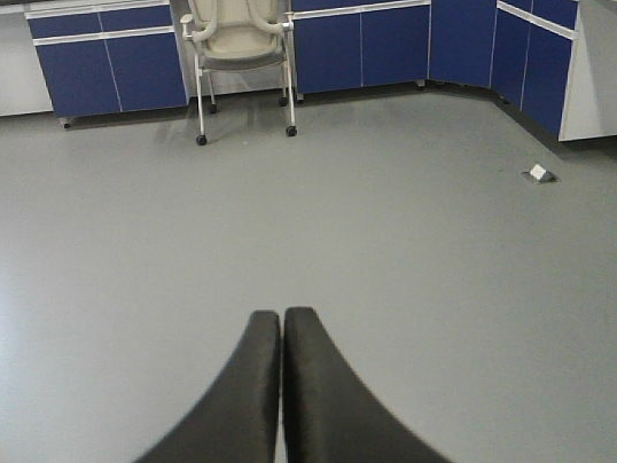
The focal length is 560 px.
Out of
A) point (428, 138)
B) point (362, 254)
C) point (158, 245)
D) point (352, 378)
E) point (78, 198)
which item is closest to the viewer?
point (352, 378)

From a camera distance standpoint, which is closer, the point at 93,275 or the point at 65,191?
the point at 93,275

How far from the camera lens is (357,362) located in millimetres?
1435

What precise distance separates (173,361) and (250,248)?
0.558m

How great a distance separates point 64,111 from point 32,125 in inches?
12.93

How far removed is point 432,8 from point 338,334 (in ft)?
7.889

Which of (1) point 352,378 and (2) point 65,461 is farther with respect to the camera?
(2) point 65,461

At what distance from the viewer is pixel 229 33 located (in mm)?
2657

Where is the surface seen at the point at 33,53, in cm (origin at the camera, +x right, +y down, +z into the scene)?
(-161.1, -104.7, 322.7)

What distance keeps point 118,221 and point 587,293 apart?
1.660 meters

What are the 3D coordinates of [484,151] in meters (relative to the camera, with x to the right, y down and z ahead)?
(0.796, -0.363, 2.605)

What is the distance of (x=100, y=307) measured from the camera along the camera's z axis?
5.796 ft

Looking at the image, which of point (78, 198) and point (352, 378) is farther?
point (78, 198)

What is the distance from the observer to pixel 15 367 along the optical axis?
156.8cm

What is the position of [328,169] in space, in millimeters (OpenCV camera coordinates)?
(90, -284, 2563)

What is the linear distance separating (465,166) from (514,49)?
2.716ft

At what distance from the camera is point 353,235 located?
200.8 cm

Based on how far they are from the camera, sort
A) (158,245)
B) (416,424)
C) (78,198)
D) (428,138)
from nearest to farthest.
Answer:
(416,424) → (158,245) → (78,198) → (428,138)

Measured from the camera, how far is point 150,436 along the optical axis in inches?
52.75

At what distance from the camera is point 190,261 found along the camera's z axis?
1.926 m

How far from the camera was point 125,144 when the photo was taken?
2944 mm

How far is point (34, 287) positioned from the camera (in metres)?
1.891

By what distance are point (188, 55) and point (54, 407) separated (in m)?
2.223
